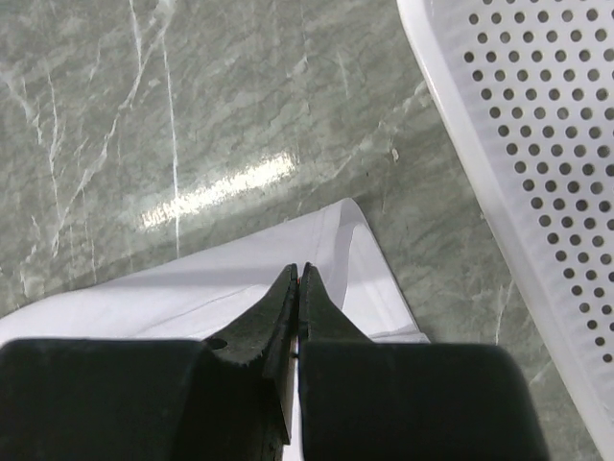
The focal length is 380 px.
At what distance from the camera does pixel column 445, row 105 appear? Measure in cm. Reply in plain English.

Maybe 15.0 cm.

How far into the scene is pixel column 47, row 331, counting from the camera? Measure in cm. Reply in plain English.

Depth: 31.1 cm.

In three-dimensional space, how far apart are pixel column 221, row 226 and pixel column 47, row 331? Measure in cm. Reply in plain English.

Somewhere around 18.3 cm.

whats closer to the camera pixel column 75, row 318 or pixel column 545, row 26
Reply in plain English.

Pixel column 545, row 26 is closer to the camera.

